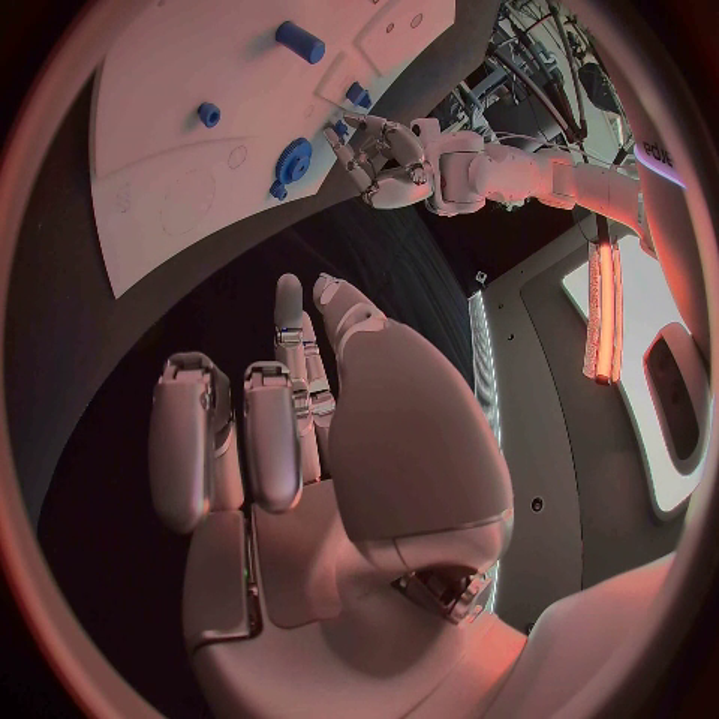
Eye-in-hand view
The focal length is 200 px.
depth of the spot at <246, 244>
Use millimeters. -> Roughly 310 millimeters.
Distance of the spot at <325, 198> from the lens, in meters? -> Roughly 0.475 meters.
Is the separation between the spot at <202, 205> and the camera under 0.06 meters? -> No.
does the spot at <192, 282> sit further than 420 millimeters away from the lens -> No.
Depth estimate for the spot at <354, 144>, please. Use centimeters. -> The spot at <354, 144> sits about 32.2 centimeters away.
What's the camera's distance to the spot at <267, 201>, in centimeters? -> 25.5 centimeters from the camera.
